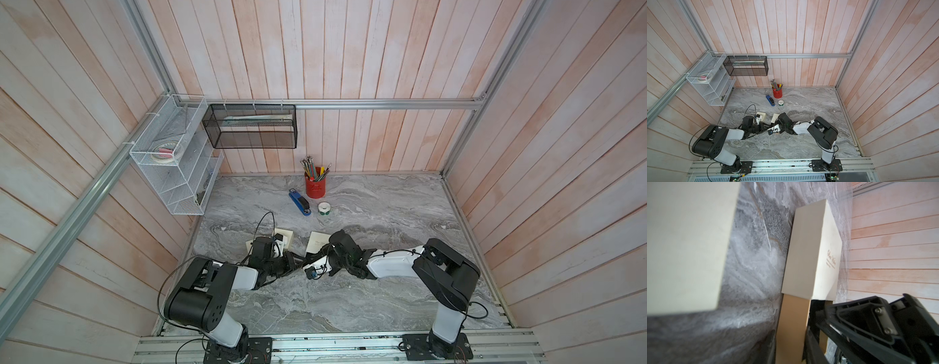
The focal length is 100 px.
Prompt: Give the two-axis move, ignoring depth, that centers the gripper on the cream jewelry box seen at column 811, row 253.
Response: right by 1.9 cm, up by 6.3 cm

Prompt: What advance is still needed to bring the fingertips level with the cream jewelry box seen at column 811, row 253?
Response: 2.9 cm

